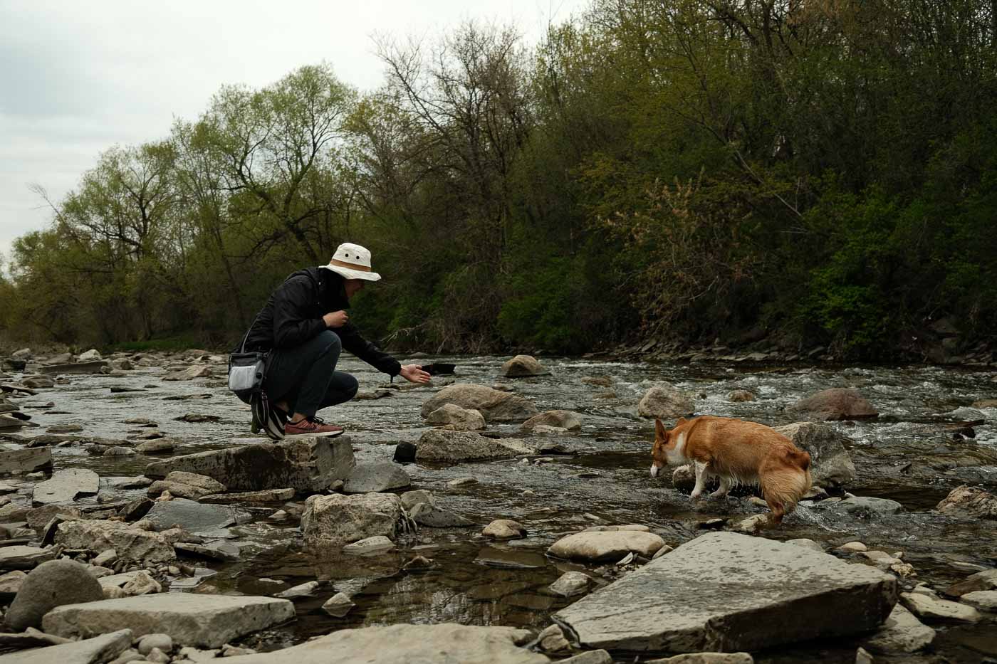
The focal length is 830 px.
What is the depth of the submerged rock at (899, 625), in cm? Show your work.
Edges: (905, 607), (870, 650)
Actual size ≈ 21.9 cm
Size in the image = √((905 − 870)² + (650 − 607)²) = 55 px
Depth = focal length × actual size ÷ size in the image = 830 × 21.9 ÷ 55 = 330.5 cm
